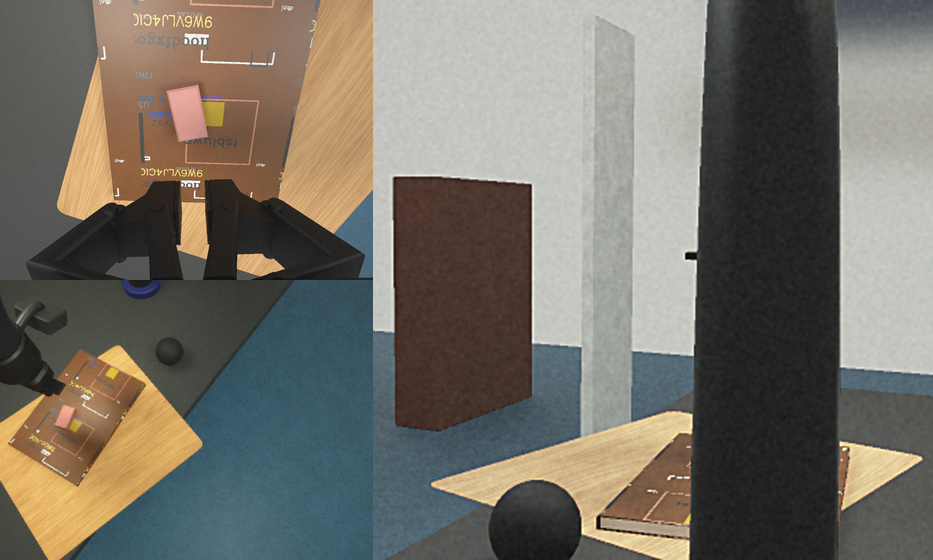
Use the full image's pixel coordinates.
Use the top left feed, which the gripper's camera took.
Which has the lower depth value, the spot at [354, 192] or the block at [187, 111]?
block at [187, 111]
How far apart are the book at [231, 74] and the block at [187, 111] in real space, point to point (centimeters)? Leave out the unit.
4.5
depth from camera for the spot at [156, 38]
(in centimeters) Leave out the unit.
20.4
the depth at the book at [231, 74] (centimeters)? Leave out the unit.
21.4
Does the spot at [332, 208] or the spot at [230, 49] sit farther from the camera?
spot at [332, 208]
